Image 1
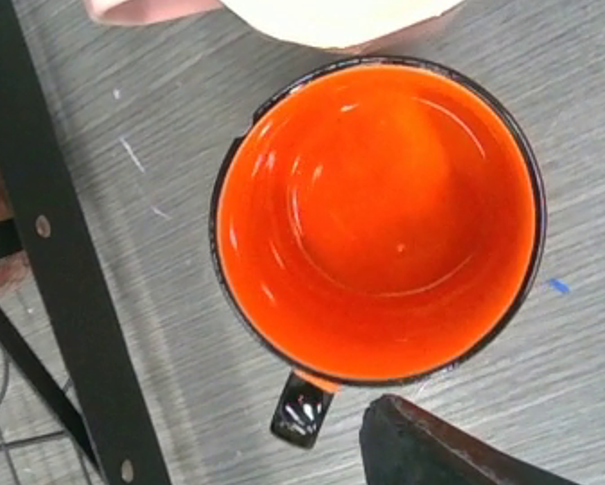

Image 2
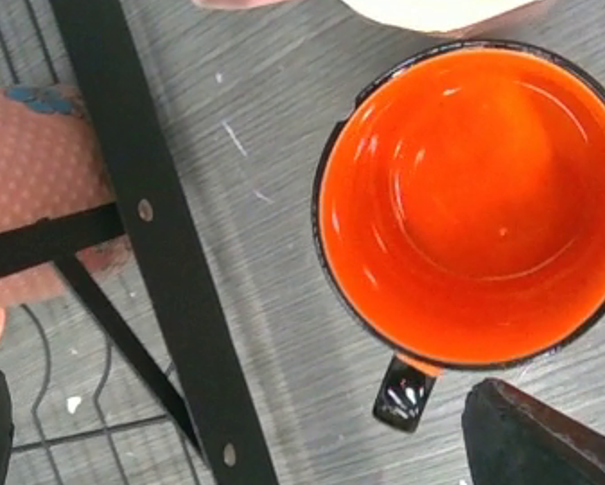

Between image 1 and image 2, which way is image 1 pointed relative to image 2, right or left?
right

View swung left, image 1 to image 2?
yes

